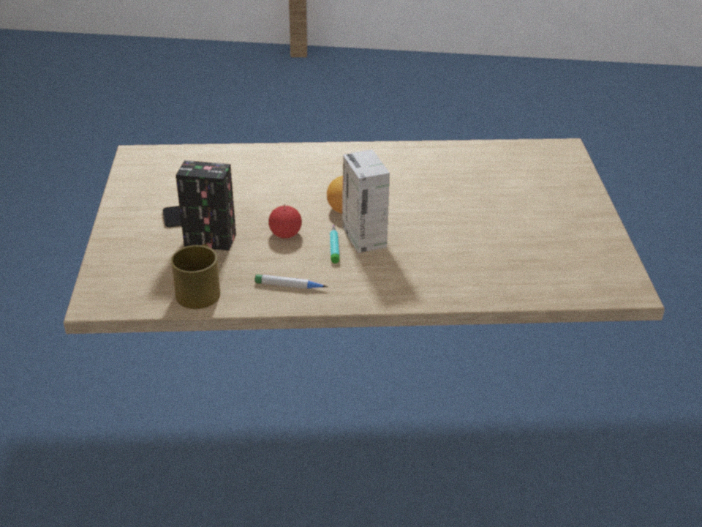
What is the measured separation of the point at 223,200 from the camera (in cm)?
176.0

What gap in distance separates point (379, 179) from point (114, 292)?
20.84 inches

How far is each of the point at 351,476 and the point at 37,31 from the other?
3187 mm

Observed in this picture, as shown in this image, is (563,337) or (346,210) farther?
(563,337)

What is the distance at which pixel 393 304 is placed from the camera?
5.578ft

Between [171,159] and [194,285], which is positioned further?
[171,159]

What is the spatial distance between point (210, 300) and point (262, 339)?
110.4 centimetres

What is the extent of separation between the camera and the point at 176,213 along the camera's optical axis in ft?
6.300

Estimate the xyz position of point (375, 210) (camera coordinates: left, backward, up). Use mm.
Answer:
(-46, -1781, 101)

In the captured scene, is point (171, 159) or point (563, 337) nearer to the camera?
point (171, 159)

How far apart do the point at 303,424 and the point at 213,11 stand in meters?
2.584

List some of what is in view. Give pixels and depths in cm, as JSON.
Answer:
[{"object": "mug", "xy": [197, 282], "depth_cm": 165.2}, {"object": "marker", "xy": [287, 282], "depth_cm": 172.9}]

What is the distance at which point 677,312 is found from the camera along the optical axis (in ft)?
9.509

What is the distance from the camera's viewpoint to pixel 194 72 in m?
4.242

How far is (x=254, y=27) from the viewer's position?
4.475 metres

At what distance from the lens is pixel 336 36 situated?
4456 millimetres

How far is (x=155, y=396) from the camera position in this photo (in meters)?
2.587

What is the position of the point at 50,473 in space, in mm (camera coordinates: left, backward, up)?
(755, -2363, -529)
